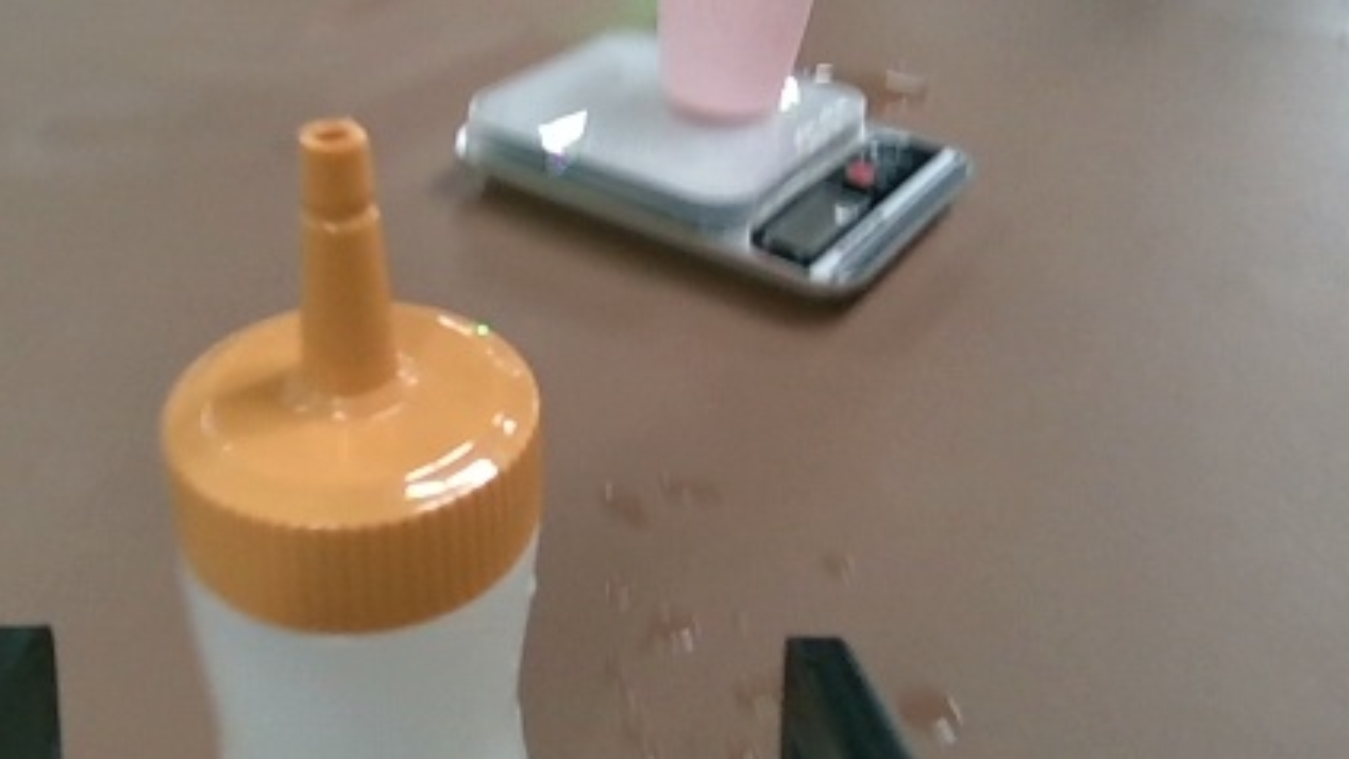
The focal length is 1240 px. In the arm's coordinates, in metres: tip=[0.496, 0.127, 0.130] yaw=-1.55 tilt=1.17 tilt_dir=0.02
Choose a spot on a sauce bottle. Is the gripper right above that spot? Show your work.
Sauce bottle: at (352, 495)
Where the gripper would land: (431, 659)
Offset right in the image: about -0.009 m
Offset up in the image: about 0.003 m
Image right, in the arm's axes = (cos(yaw), sin(yaw)) = (cos(-1.55), sin(-1.55)) = (0.021, -1.000)
Image up, in the arm's axes = (-sin(yaw), cos(yaw)) = (1.000, 0.021)
Move = offset right * image right + offset up * image up = -0.009 * (0.021, -1.000) + 0.003 * (1.000, 0.021) = (0.003, 0.009) m
New position = tip + move = (0.496, 0.127) + (0.003, 0.009) = (0.499, 0.136) m
Length of the move = sqrt(0.003^2 + 0.009^2) = 0.009 m
Lined up (within 0.02 m)? 0.009 < 0.02, so yes
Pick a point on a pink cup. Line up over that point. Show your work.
Pink cup: at (744, 4)
Where the gripper would land: (431, 659)
Offset right in the image: about 0.114 m
Offset up in the image: about 0.380 m
Image right, in the arm's axes = (cos(yaw), sin(yaw)) = (cos(-1.55), sin(-1.55)) = (0.021, -1.000)
Image up, in the arm's axes = (-sin(yaw), cos(yaw)) = (1.000, 0.021)
Move = offset right * image right + offset up * image up = 0.114 * (0.021, -1.000) + 0.380 * (1.000, 0.021) = (0.382, -0.106) m
New position = tip + move = (0.496, 0.127) + (0.382, -0.106) = (0.878, 0.021) m
Length of the move = sqrt(0.382^2 + (-0.106)^2) = 0.396 m
Lined up before the move (within 0.02 m)? 0.396 >= 0.02, so no
